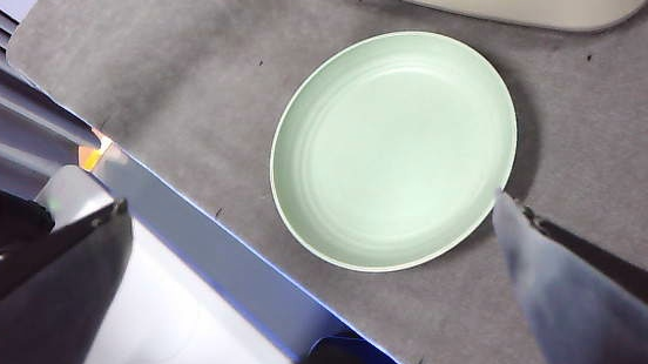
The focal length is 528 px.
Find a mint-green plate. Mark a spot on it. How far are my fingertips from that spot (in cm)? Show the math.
Where the fingertips would meet: pixel (318, 213), depth ~ 13.4 cm
Mint-green plate: pixel (396, 149), depth ~ 41.7 cm
Ahead = object depth - fingertip depth = 41.7 - 13.4 = 28.3 cm
Right of the fingertips ~ 6.1 cm
Down from the fingertips ~ 0.5 cm
Distance = sqrt(ahead**2 + right**2 + down**2) = sqrt(28.3**2 + 6.1**2 + 0.5**2) = 29.0 cm
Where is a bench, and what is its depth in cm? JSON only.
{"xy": [205, 9], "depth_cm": 62.2}
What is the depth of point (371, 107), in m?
0.446
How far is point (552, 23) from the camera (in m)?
0.384
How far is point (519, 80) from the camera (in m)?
0.403
